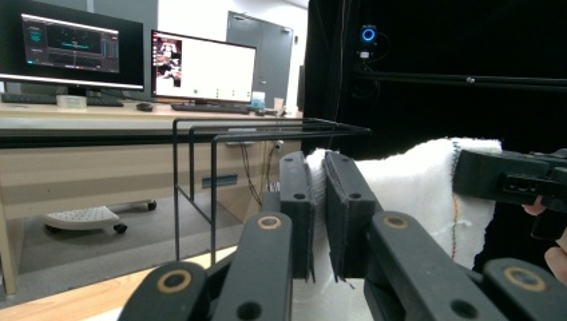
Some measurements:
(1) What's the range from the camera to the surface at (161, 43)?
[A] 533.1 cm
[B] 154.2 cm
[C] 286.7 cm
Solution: [B] 154.2 cm
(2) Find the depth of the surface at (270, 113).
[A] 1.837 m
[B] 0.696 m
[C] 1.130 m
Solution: [A] 1.837 m
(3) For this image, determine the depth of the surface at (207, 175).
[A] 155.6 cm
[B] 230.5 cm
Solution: [A] 155.6 cm
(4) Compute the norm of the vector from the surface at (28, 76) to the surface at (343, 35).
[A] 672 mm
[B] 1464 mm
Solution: [B] 1464 mm
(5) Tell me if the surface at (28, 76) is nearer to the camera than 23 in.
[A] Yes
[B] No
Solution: [B] No
